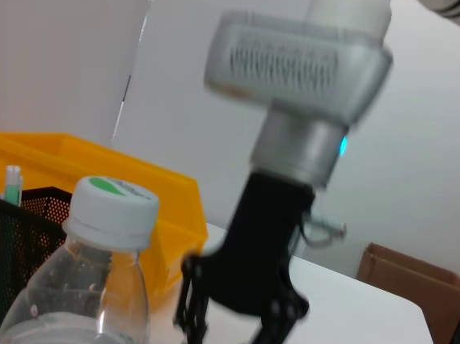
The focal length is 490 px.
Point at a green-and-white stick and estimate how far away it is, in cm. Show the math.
Pixel: (11, 185)
Endpoints: (11, 203), (13, 165)
Span in the image = √((13 - 11)² + (203 - 165)²) = 38 px
Real span ≈ 2.7 cm
Depth = focal length · real span / span in the image = 490 · 2.7 / 38 = 34.8 cm
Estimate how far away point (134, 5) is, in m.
0.835
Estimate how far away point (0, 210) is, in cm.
34.3
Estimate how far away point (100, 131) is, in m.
0.865
